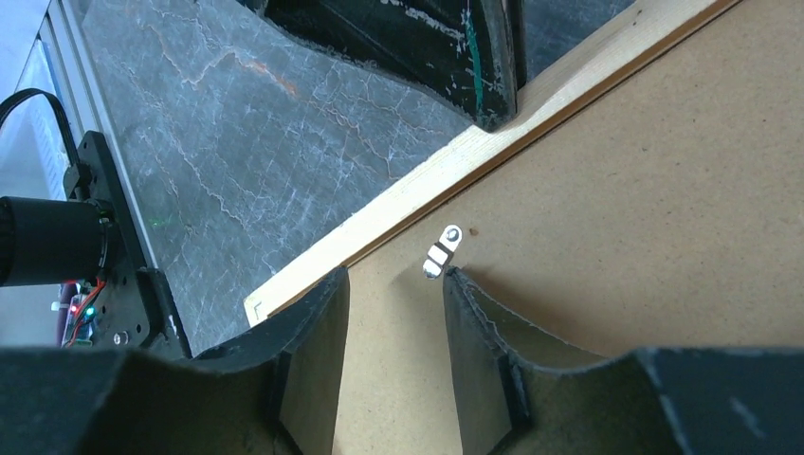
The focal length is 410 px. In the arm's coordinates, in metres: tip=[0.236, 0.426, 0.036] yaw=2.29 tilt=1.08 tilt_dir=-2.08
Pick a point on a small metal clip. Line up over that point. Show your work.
Small metal clip: pixel (442, 250)
Spot straight below the gripper: (418, 274)
Offset right in the picture ≈ 0.012 m
Offset up in the picture ≈ 0.009 m
Picture right, in the arm's axes = (cos(yaw), sin(yaw)) = (cos(2.29), sin(2.29)) = (-0.659, 0.752)
Picture up, in the arm's axes = (-sin(yaw), cos(yaw)) = (-0.752, -0.659)
Move = offset right * picture right + offset up * picture up = 0.012 * (-0.659, 0.752) + 0.009 * (-0.752, -0.659) = (-0.015, 0.003) m
Target = tip + move = (0.236, 0.426) + (-0.015, 0.003) = (0.221, 0.429) m
Distance to move = sqrt((-0.015)^2 + 0.003^2) = 0.015 m
Lined up before the move (within 0.02 m)? 0.015 < 0.02, so yes
